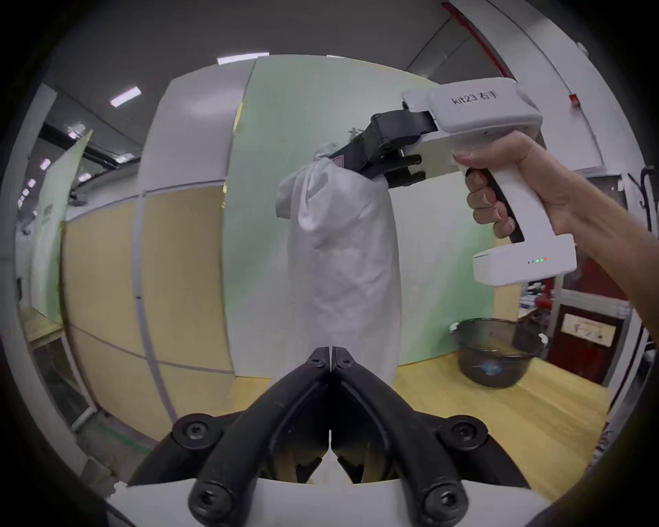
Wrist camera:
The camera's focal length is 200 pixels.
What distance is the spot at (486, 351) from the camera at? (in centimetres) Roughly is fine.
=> around 42cm
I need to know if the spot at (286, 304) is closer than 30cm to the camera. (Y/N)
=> N
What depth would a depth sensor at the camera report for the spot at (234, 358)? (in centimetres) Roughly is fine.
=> around 56cm
